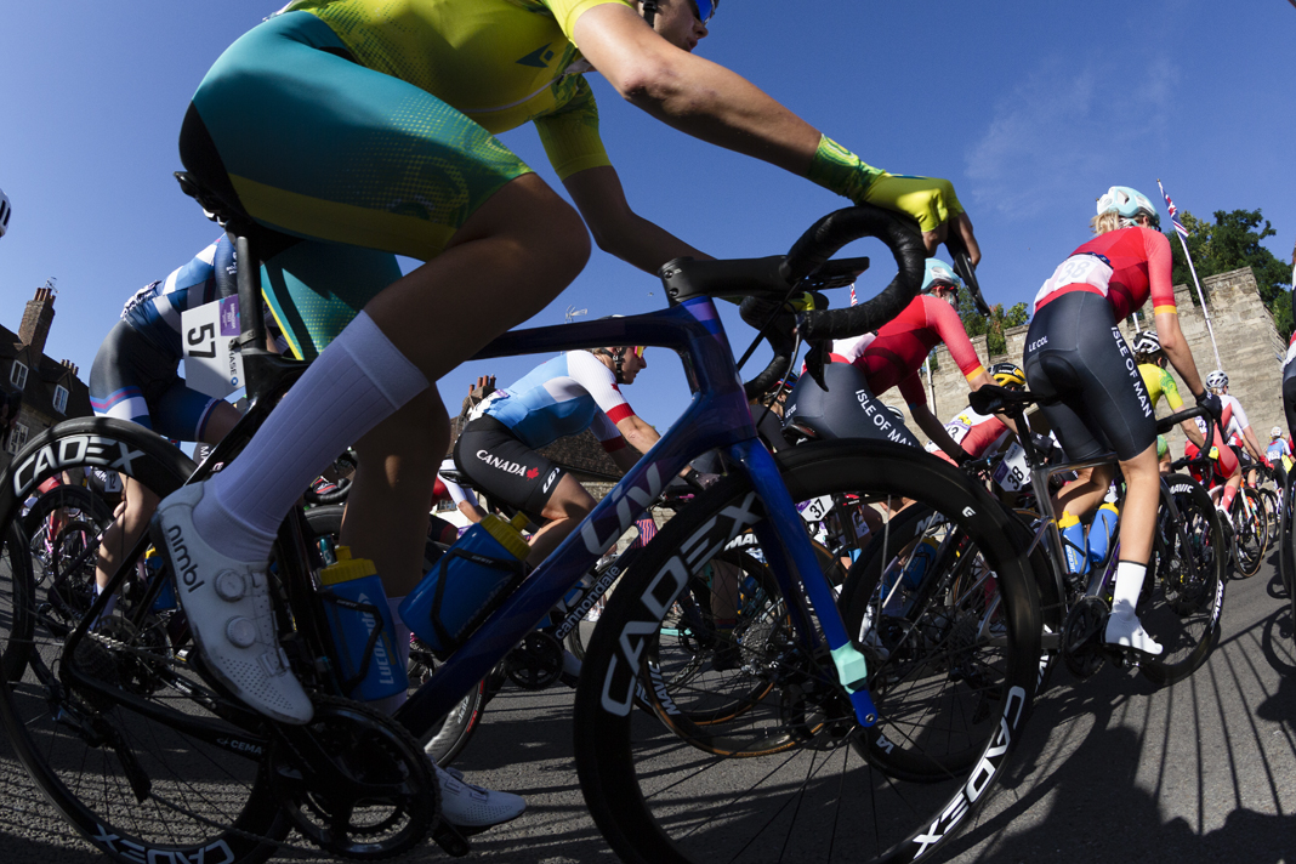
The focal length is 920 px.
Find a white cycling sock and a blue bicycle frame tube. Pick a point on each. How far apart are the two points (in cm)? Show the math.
White cycling sock: at (305, 437), depth ~ 90.4 cm
Blue bicycle frame tube: at (642, 489), depth ~ 102.7 cm
Gap across the image ~ 33.9 cm
Depth gap = 102.7 - 90.4 = 12.3 cm
Straight-line distance = sqrt(gap across the image**2 + depth gap**2) = sqrt(33.9**2 + 12.3**2) = 36.1 cm
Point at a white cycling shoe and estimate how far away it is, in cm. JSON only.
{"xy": [228, 613], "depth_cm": 87.1}
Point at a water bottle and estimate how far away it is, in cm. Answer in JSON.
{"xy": [362, 629], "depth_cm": 98.2}
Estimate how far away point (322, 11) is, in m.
1.04
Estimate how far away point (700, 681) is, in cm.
121.2
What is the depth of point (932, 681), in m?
1.23
